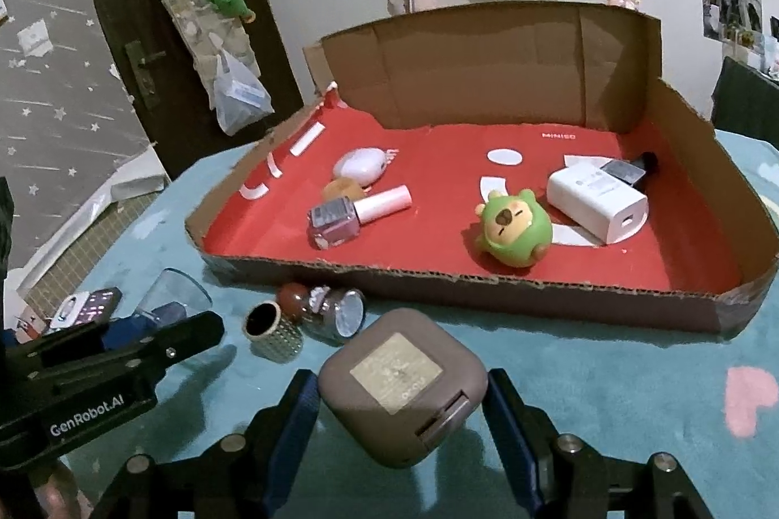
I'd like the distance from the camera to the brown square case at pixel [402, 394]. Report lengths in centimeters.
Around 10.5 cm
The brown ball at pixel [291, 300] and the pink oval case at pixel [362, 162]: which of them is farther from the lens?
The pink oval case
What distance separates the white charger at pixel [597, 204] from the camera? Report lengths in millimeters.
Around 184 mm
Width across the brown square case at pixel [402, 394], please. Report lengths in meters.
Around 0.046 m
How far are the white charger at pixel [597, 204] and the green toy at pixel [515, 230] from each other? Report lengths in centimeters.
Around 6.4 cm
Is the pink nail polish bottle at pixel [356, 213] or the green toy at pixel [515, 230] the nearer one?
The green toy
